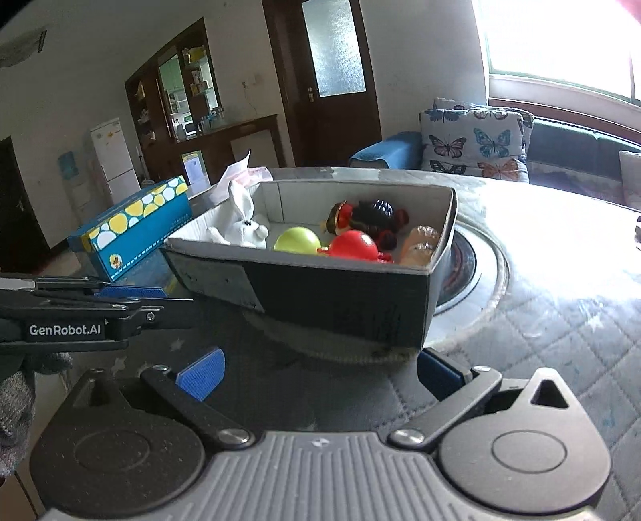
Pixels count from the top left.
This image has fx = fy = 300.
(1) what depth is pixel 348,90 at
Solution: around 217.6 centimeters
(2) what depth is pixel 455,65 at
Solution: around 138.7 centimeters
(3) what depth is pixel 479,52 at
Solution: around 125.2 centimeters
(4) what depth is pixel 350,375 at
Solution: around 21.0 centimeters
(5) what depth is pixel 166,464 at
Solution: around 4.3 centimeters
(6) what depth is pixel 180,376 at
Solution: around 8.9 centimeters
